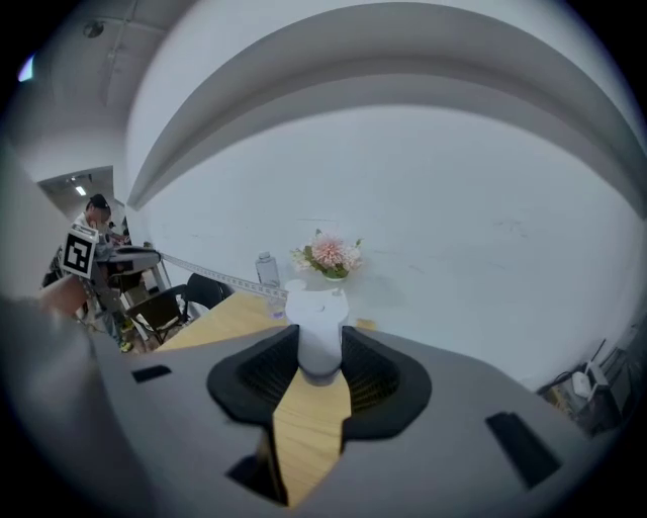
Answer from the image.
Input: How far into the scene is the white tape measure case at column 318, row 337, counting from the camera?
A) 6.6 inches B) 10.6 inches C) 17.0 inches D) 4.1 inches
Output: D
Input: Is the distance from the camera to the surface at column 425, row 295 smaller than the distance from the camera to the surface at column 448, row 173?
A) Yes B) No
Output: B
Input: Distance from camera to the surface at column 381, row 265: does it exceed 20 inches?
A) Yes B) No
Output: B
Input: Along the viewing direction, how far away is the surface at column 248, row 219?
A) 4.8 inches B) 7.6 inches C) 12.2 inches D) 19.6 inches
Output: D
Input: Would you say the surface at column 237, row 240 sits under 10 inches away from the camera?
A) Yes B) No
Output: B
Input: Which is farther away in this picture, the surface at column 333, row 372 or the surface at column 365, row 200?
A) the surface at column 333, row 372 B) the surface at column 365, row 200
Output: B
